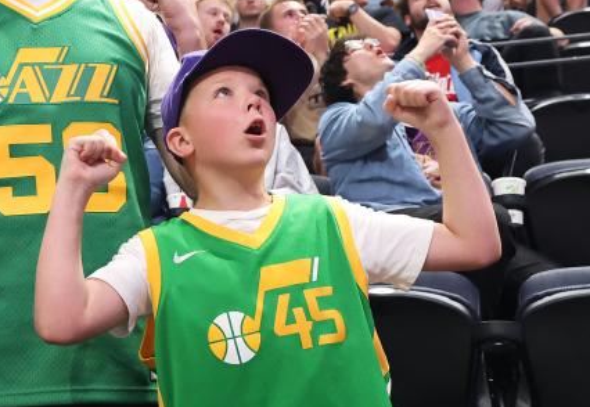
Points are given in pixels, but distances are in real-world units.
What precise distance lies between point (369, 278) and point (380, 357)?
134 mm

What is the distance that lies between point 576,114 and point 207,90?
345 cm

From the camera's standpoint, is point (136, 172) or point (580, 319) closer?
point (136, 172)

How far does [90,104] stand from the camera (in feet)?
5.28

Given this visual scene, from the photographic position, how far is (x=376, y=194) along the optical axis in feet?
10.6

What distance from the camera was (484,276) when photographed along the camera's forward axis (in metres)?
3.25

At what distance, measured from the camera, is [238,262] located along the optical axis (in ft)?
4.91

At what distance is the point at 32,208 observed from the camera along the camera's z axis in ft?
5.05

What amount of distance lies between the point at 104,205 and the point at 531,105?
3.76 meters

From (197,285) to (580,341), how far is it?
1.35m

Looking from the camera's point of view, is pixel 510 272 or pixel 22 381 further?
pixel 510 272

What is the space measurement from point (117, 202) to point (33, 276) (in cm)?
20

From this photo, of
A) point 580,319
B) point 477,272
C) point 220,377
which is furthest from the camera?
point 477,272

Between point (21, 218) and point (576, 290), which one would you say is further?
point (576, 290)

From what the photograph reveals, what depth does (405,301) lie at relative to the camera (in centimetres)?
256

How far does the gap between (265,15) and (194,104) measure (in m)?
2.42

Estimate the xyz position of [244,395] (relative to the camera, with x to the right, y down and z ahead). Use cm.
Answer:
(-8, 30, 141)

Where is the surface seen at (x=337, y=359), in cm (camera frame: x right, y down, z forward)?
(6, 24, 144)

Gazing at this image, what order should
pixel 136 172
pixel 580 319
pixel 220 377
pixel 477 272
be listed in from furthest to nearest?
pixel 477 272, pixel 580 319, pixel 136 172, pixel 220 377

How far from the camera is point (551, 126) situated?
4.74 meters

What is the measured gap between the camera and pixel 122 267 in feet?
4.81

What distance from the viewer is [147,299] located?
1.48 meters

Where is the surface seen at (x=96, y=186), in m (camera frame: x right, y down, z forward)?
(-0.31, -0.03, 1.40)
